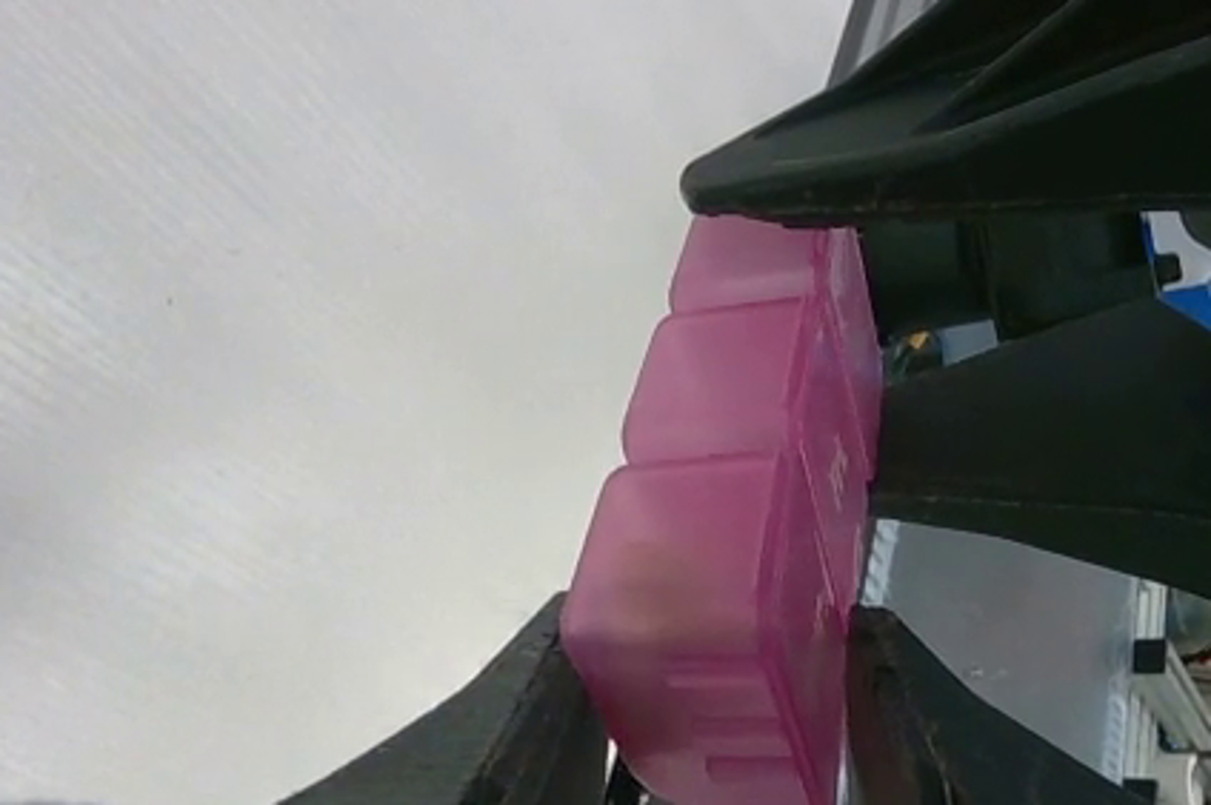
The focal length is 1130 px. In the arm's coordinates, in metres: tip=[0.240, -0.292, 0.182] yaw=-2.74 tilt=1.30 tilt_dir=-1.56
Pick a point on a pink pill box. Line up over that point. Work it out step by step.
Pink pill box: pixel (715, 589)
Where the gripper would land: (112, 662)
Error right in the picture: about -0.031 m (as if seen from straight overhead; perspective puts the point's pixel right of the landing spot)
Error up in the picture: about -0.001 m
Picture right, in the arm's axes = (cos(yaw), sin(yaw)) = (cos(-2.74), sin(-2.74)) = (-0.920, -0.391)
Picture up, in the arm's axes = (-sin(yaw), cos(yaw)) = (0.391, -0.920)
Move = error right * picture right + error up * picture up = -0.031 * (-0.920, -0.391) + (-0.001) * (0.391, -0.920) = (0.028, 0.013) m
Target = tip + move = (0.240, -0.292) + (0.028, 0.013) = (0.268, -0.279) m
Length of the move = sqrt(0.028^2 + 0.013^2) = 0.031 m
Lined up before moving (within 0.02 m)? 0.031 >= 0.02, so no
